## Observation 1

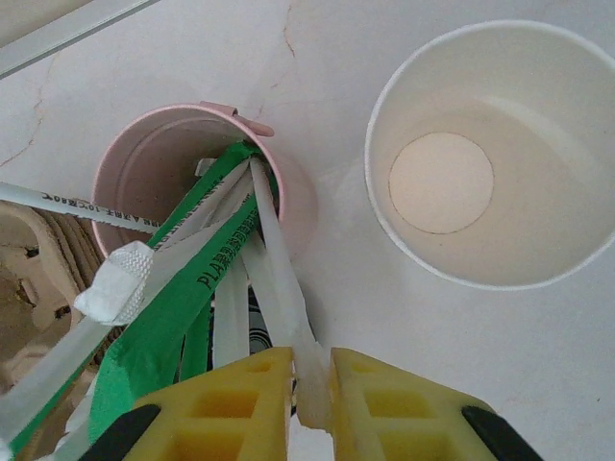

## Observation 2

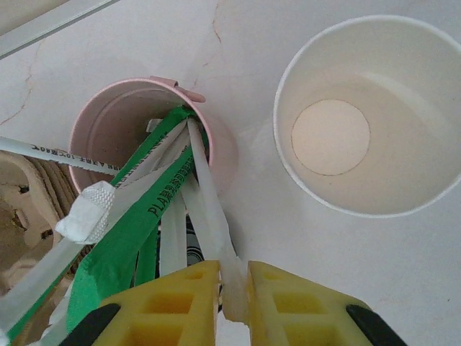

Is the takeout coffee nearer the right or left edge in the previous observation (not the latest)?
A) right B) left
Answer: A
